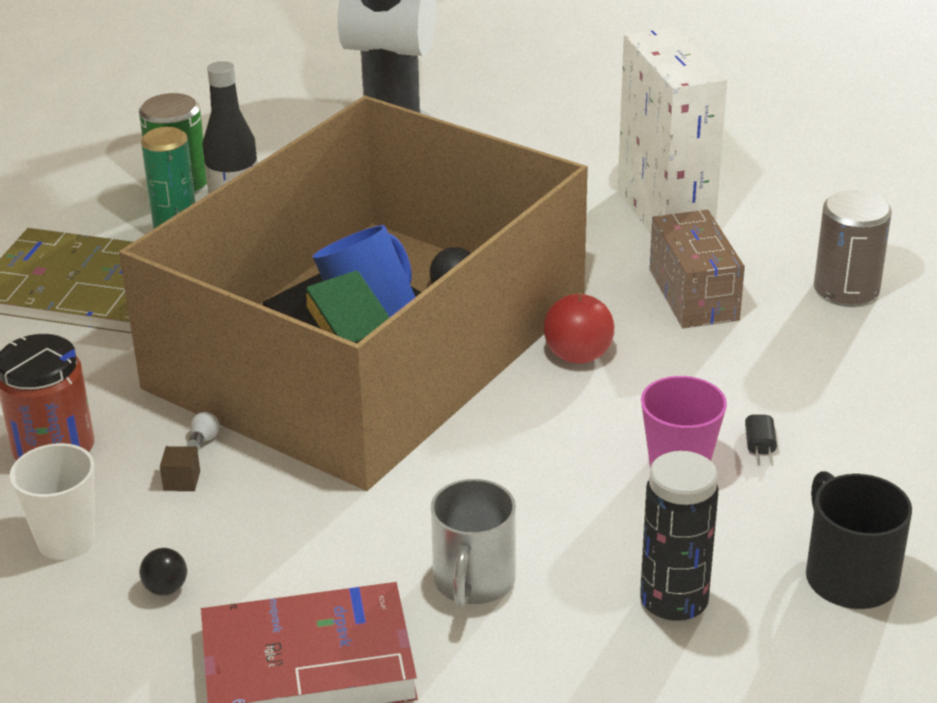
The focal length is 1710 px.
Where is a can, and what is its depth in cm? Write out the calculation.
Position in the image: (167, 173)
Endpoints: (147, 179), (191, 173)
Size in pixels = sqrt((191 - 147)^2 + (179 - 173)^2) = 44 px
Actual size ≈ 5.1 cm
Distance = focal length * actual size / size in pixels = 1710 * 5.1 / 44 = 198.2 cm
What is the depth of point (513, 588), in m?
1.541
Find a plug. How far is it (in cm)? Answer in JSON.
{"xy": [760, 434], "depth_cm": 168.5}
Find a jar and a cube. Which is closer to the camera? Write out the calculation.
Jar: pixel (679, 535), depth ≈ 143.9 cm
Cube: pixel (179, 469), depth ≈ 164.2 cm
Depths: 143.9 < 164.2
Closer to the camera: jar
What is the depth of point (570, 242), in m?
1.844
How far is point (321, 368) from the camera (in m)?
1.600
